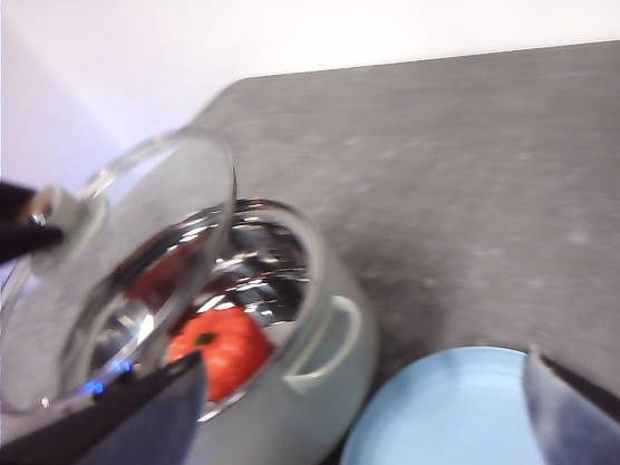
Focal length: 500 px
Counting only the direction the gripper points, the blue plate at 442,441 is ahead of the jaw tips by 19.9 cm.
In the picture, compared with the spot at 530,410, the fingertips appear higher.
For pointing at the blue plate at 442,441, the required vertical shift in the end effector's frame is down.
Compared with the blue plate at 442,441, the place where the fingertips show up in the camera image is higher.
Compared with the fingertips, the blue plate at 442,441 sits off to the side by 6.0 cm to the right.
